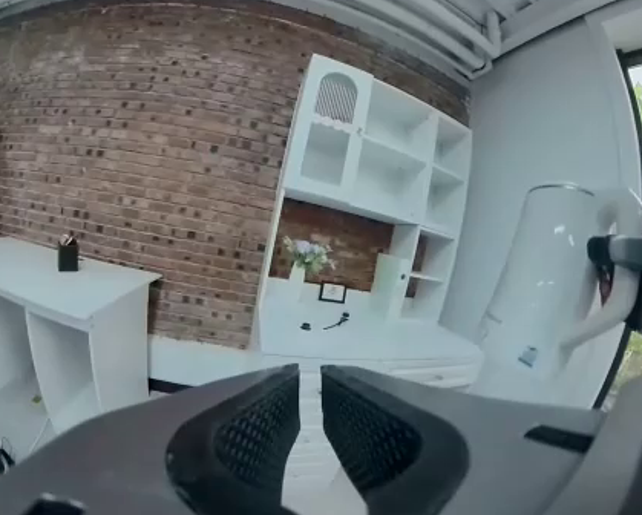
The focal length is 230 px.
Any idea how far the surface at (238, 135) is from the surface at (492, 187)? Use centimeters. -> around 152.0cm
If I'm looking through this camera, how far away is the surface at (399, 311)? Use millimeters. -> around 1106mm
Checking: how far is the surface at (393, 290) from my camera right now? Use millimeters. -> around 1087mm
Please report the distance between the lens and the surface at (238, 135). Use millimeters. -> around 1059mm
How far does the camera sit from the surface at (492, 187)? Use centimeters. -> around 123.2cm
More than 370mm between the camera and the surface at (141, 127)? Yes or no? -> yes
